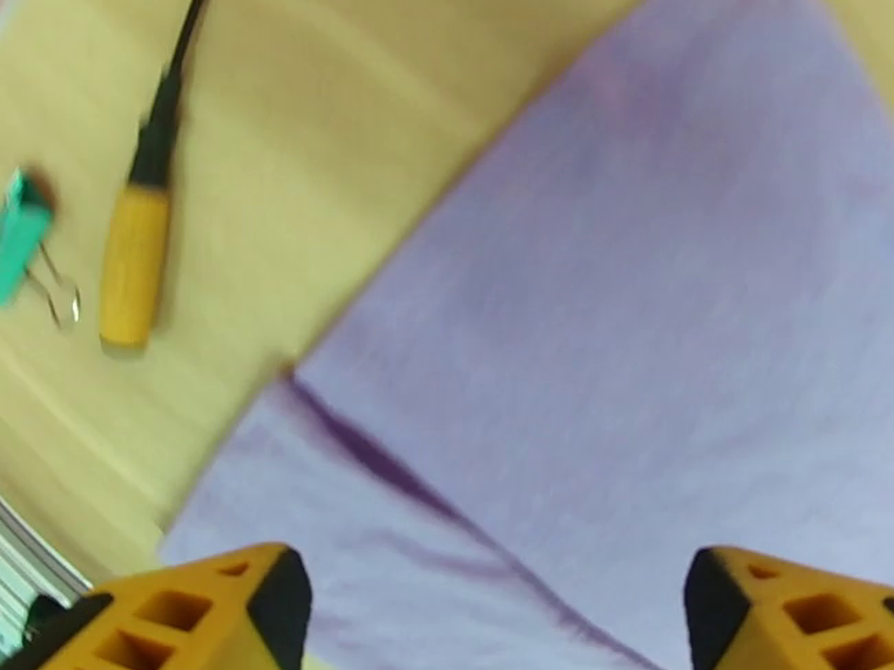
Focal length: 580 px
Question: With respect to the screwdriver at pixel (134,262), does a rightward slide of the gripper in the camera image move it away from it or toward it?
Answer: Away from it.

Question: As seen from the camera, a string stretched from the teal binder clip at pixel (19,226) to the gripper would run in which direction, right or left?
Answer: Right.

